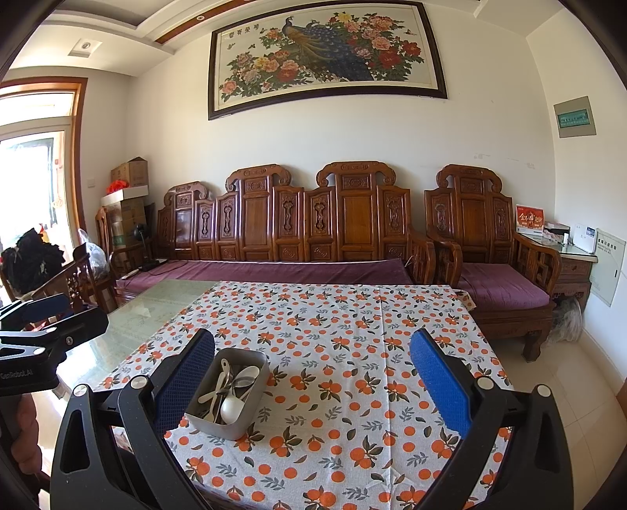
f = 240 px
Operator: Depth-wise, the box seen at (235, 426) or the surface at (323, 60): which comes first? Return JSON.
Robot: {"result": "box seen at (235, 426)"}
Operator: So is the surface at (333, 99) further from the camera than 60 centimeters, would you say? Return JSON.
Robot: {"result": true}
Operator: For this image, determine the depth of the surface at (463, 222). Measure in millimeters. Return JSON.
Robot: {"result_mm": 1353}
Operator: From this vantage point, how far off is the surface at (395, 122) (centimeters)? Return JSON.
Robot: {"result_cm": 134.8}
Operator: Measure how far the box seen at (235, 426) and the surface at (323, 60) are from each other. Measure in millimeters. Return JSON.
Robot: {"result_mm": 1981}
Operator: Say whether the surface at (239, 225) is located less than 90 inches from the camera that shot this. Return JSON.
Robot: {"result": true}
